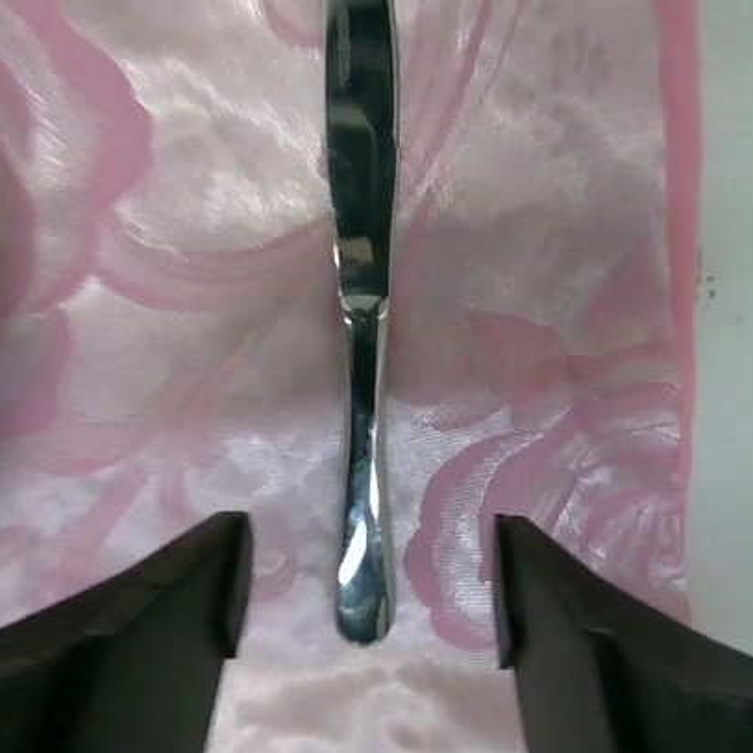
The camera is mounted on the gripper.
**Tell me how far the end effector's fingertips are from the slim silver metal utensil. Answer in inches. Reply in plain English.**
The slim silver metal utensil is 3.9 in away.

